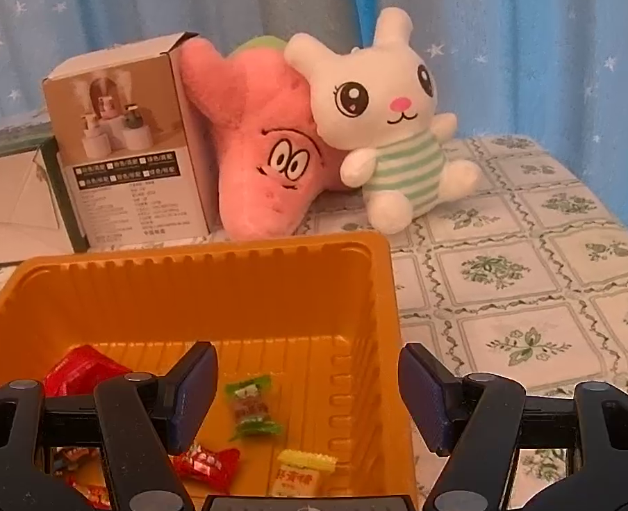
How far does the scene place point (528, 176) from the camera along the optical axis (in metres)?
0.519

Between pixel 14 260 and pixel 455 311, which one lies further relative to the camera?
pixel 14 260

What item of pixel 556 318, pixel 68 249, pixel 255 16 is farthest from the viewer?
pixel 255 16

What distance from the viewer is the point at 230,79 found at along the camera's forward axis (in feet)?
1.473

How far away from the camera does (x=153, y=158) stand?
0.464 m

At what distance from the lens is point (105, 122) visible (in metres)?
0.444

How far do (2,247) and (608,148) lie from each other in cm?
78.8

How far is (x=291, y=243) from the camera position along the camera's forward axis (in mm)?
330

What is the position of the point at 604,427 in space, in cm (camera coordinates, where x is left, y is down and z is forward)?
(-4.6, 2.8, 7.0)

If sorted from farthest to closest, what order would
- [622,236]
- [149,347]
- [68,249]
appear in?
[68,249] → [622,236] → [149,347]

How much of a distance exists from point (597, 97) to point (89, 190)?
646 millimetres

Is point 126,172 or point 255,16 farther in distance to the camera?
point 255,16

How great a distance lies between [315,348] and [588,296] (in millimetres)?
203

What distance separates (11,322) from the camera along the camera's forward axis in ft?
1.053

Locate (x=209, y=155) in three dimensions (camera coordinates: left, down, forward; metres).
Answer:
(0.102, -0.097, 0.497)

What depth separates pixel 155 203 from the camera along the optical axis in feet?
1.597

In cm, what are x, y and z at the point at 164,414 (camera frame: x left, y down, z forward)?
(2.8, 3.0, 9.2)

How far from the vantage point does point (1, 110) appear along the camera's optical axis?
83.5cm

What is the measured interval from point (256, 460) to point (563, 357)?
200mm

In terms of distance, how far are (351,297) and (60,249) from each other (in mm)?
327

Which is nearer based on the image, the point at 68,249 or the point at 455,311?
the point at 455,311

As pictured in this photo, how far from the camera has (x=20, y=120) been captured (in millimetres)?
545

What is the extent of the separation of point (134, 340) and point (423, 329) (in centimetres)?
20.8
